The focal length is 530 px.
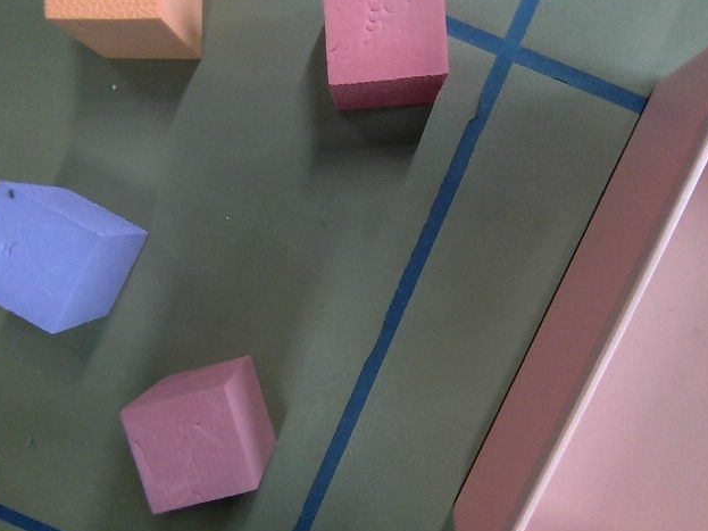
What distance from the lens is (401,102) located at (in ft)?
1.006

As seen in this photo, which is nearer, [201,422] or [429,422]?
[201,422]

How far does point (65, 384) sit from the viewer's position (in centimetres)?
33.6

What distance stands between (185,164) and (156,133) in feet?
0.085

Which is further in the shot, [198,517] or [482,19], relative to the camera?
[198,517]

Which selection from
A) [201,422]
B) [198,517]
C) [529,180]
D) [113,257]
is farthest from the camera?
[198,517]

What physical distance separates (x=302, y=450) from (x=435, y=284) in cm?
13.5

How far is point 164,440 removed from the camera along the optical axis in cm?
27.6

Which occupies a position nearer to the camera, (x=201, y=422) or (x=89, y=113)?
(x=201, y=422)

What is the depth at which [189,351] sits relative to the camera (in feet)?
1.088

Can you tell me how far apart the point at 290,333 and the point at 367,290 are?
0.055 meters

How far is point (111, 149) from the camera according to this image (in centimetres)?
32.4

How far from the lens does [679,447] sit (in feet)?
1.061

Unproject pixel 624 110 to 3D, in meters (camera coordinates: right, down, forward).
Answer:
(0.160, -0.092, 0.311)

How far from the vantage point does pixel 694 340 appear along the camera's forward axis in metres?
0.318

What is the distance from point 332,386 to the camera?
33.0 cm

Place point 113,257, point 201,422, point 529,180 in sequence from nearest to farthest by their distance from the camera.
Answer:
point 201,422 < point 113,257 < point 529,180

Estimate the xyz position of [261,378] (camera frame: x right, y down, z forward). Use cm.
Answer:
(-5.8, 7.1, 33.1)

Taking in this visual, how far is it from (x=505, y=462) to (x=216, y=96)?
0.267 meters

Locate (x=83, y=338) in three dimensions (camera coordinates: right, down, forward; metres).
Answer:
(-0.172, 0.046, 0.334)

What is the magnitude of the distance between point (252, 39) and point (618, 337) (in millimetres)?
258

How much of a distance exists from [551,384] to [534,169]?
0.129 metres

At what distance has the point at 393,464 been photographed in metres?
0.332
